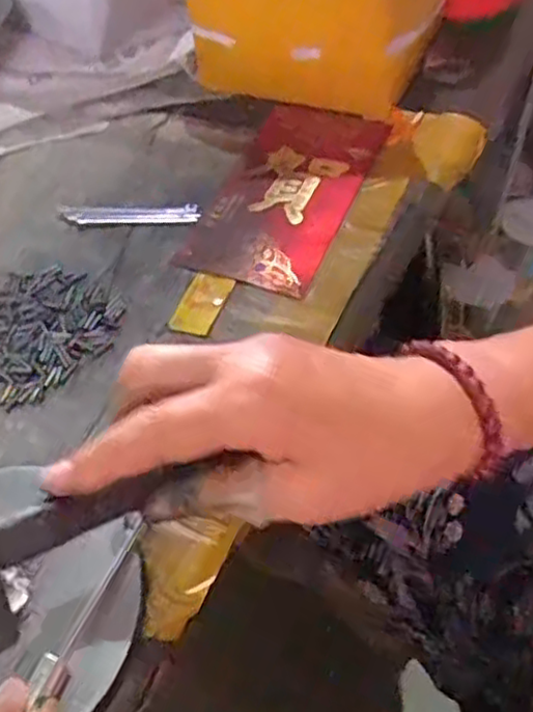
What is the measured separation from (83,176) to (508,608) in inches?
15.71

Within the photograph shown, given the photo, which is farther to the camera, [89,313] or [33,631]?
[89,313]

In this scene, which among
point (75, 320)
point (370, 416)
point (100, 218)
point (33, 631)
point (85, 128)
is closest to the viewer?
point (370, 416)

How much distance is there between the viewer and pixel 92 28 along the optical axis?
1.823ft

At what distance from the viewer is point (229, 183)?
0.477 meters

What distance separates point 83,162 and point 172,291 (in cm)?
15.5

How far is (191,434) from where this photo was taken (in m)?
0.264

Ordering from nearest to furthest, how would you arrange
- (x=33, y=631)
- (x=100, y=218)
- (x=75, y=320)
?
(x=33, y=631) < (x=75, y=320) < (x=100, y=218)

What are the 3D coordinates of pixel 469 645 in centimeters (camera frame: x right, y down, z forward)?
(13.1, 18.6, 48.2)

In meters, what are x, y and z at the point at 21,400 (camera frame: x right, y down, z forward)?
(-0.132, 0.024, 0.386)

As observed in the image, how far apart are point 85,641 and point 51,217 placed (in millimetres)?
277

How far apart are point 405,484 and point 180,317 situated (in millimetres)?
175

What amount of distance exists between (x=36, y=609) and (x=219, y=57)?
39.1 cm

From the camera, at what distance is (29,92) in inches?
21.62

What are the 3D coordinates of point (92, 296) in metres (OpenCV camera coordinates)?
(-0.103, -0.035, 0.423)

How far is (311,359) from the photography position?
28.5cm

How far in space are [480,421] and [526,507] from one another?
0.195 metres

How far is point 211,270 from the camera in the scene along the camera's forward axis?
433 millimetres

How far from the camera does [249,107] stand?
1.776ft

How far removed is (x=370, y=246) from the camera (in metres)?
0.427

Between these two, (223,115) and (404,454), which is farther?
(223,115)

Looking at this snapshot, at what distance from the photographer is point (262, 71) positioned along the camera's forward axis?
51.0 cm

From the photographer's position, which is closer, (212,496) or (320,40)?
(212,496)
